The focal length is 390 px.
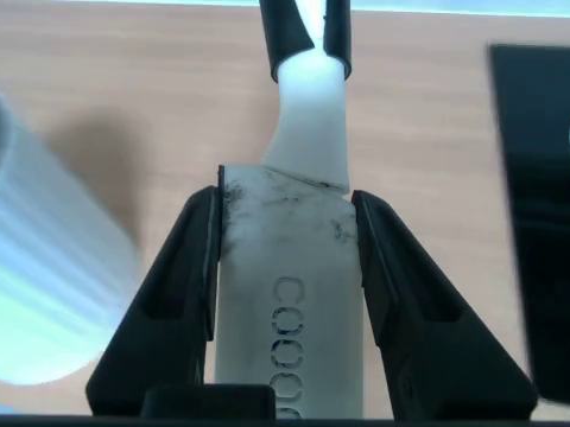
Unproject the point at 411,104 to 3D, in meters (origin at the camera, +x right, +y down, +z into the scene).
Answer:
(0.150, -0.130, 0.473)

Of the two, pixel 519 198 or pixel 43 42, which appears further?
pixel 43 42

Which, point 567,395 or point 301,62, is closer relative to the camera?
point 301,62

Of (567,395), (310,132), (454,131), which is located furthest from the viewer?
(454,131)

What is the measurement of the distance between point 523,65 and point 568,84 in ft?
0.168

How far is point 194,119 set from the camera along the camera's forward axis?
494 millimetres

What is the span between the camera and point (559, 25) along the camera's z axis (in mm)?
494

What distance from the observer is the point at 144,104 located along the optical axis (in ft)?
1.677

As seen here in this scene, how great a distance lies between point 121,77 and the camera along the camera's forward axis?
20.93 inches

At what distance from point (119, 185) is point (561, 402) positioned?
49.1 centimetres

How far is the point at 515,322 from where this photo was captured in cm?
36.4

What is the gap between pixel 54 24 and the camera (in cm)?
57.5

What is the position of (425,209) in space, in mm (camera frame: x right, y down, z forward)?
(148, -4, 420)

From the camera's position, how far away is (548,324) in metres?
0.362

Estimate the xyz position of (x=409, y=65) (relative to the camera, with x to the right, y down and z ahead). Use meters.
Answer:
(0.153, -0.184, 0.491)

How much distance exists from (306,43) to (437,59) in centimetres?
41.1

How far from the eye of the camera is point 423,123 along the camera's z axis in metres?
0.463

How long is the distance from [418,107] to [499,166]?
0.366ft

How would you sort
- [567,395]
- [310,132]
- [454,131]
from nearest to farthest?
[310,132]
[567,395]
[454,131]

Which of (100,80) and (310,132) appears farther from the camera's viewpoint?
(100,80)

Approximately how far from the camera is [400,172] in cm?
44.1

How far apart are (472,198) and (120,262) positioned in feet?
1.180

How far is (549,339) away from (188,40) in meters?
0.552
